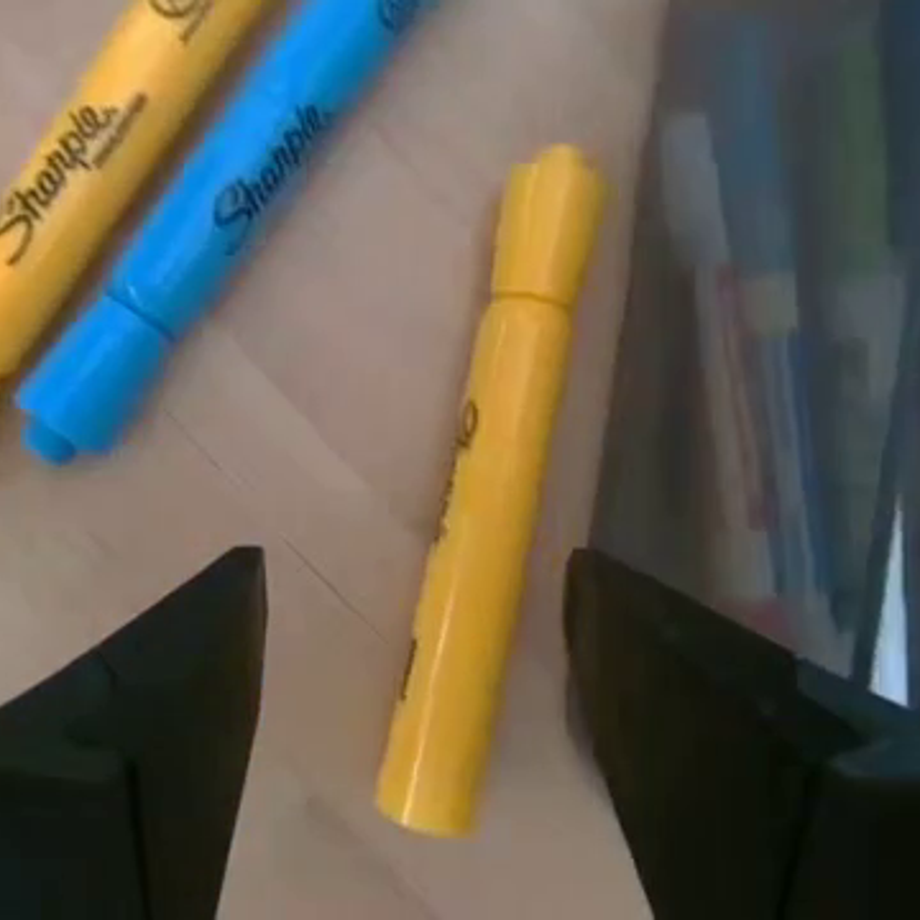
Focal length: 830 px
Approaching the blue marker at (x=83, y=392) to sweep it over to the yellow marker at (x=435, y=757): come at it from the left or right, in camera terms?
Left.
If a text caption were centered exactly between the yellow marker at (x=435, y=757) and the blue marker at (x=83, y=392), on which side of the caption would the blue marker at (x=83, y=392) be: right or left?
Left.
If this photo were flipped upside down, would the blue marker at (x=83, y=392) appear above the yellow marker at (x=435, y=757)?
No.
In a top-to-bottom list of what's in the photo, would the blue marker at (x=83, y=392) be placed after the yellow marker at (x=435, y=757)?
No.
